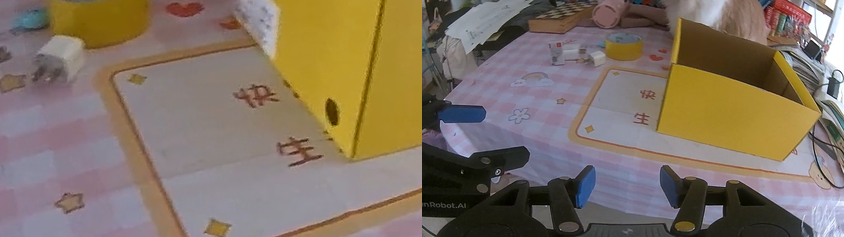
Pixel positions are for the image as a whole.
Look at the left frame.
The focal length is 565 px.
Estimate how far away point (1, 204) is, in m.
0.31
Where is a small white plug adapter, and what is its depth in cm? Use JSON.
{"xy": [59, 59], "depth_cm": 39.2}
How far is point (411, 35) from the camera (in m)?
0.29
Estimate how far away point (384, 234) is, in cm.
29.5
